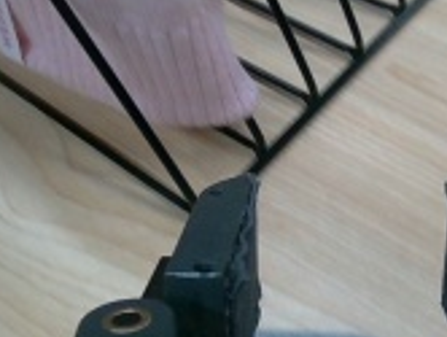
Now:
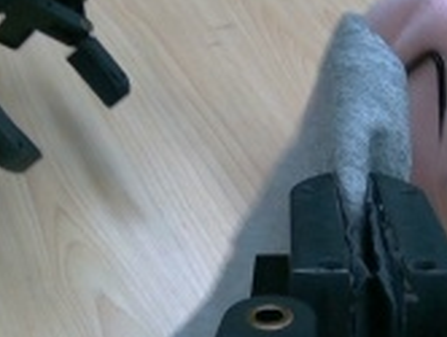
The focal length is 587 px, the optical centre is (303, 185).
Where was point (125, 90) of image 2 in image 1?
out of view
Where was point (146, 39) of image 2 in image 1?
out of view
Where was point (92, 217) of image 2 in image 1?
out of view
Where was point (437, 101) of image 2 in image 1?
out of view
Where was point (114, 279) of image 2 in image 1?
out of view
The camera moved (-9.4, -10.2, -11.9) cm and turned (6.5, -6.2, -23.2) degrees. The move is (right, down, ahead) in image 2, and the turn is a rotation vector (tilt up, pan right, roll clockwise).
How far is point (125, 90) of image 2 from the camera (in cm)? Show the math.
Same point in image 1: out of view, so can't triangulate
Estimated depth ≈ 34.6 cm
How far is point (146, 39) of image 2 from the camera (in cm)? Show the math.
Same point in image 1: out of view, so can't triangulate
Estimated depth ≈ 49.5 cm
